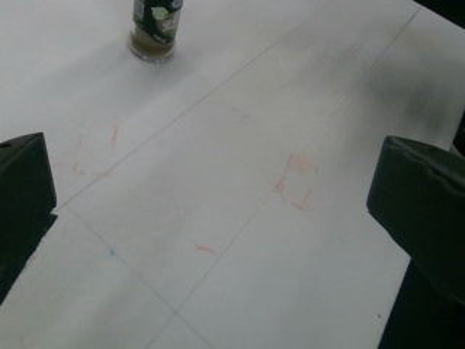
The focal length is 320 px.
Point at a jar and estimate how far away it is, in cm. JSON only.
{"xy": [154, 28], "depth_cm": 24.6}
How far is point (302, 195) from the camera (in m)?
0.239
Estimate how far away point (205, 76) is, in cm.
28.1
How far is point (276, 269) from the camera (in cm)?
20.4
